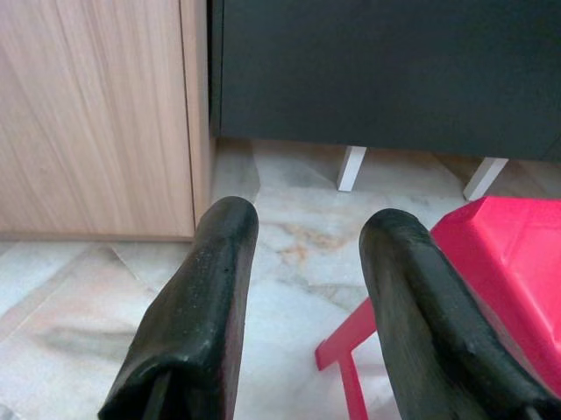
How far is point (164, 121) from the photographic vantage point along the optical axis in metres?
0.51

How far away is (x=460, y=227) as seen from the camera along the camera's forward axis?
328 mm

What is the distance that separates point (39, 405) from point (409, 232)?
0.69 metres

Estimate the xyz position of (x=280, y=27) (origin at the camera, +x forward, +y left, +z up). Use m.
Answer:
(0.586, 0.002, 0.300)

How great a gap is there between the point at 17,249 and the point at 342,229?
72.2 cm

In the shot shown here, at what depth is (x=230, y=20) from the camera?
22.56 inches

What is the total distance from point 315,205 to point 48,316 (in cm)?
63.3

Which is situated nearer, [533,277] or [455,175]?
[533,277]

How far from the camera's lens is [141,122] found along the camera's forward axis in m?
0.51

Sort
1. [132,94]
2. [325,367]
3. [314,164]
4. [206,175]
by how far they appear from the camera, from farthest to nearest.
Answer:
[314,164] > [206,175] > [325,367] > [132,94]

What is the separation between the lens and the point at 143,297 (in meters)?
0.69

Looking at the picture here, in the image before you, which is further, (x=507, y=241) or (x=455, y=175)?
(x=455, y=175)

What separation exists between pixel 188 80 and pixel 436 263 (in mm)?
465

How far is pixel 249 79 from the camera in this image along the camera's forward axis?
0.65 meters

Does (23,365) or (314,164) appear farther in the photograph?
(314,164)

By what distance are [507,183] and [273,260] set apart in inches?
33.06

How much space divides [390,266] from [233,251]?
36mm

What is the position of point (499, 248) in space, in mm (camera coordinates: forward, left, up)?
(296, -184, -34)

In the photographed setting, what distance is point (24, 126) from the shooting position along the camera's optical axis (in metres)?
0.50

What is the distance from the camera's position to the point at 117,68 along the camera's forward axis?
0.45 meters

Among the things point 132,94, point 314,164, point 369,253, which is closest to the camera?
point 369,253

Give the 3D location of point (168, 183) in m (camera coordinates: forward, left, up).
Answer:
(0.596, 0.189, 0.041)

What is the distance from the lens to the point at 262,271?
0.78m
